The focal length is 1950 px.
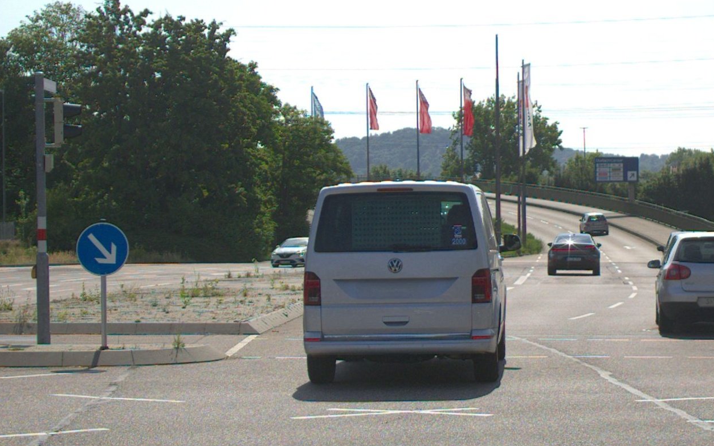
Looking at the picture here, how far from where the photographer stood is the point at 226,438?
13.6 meters

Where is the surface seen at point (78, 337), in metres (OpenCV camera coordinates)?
(-3.73, 1.52, 26.20)

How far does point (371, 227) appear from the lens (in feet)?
58.0

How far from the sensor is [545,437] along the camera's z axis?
13365mm

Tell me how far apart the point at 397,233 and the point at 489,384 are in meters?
1.84

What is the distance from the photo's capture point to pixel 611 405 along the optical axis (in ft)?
52.4

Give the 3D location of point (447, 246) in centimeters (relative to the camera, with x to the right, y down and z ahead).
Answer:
(82, 22, 1754)

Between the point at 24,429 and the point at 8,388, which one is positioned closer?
the point at 24,429

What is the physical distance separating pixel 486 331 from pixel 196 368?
15.0 feet

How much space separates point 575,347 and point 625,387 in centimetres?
639

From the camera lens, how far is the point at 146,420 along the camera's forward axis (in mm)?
15000

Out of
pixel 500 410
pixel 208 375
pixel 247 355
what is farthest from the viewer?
pixel 247 355

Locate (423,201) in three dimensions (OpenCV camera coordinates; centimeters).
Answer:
(60, -19, 1760)

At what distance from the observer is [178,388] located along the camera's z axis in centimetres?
1839

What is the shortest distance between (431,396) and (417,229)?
1.51 meters

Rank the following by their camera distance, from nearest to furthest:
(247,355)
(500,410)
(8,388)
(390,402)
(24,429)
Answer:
(24,429) < (500,410) < (390,402) < (8,388) < (247,355)

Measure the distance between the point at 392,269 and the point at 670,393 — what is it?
8.86 feet

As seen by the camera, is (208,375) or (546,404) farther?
(208,375)

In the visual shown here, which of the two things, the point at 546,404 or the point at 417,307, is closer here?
the point at 546,404

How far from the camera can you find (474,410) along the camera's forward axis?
15.5 m

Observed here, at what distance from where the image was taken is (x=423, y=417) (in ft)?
49.1

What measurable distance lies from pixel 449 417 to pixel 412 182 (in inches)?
141

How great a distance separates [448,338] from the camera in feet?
57.4
